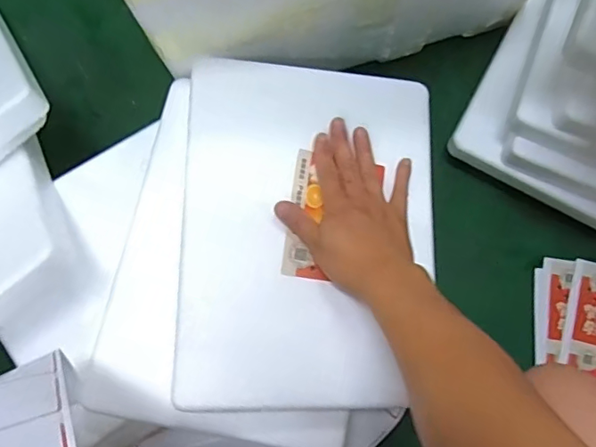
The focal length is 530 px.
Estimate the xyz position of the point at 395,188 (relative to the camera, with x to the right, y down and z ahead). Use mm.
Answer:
(102, -37, 546)

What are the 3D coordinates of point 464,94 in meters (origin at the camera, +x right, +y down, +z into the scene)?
(0.221, -0.171, 0.692)

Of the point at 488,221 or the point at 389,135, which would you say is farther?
the point at 488,221

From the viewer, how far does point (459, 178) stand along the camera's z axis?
0.66 m

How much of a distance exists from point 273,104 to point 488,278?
13.64 inches

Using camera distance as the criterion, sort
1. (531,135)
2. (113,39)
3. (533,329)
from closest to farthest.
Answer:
(531,135) < (533,329) < (113,39)

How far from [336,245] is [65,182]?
1.016ft

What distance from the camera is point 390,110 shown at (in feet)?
1.87

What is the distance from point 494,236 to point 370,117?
234 mm

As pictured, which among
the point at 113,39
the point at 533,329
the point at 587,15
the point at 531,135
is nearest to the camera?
the point at 587,15

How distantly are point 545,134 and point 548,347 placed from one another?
267 mm

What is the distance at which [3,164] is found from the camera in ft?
1.86

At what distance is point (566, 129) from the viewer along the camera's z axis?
1.825 ft

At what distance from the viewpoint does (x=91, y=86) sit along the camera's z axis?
2.332 ft

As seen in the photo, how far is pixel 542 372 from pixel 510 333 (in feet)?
0.75

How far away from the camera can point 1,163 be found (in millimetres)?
566

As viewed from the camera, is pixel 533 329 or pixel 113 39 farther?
pixel 113 39

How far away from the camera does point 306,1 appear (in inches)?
19.98

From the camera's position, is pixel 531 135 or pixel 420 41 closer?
pixel 531 135

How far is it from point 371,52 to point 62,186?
0.40 meters

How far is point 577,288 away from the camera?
656mm

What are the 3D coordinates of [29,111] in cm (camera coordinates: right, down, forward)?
(-27.0, -11.3, 54.3)

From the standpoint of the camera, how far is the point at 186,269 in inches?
19.94
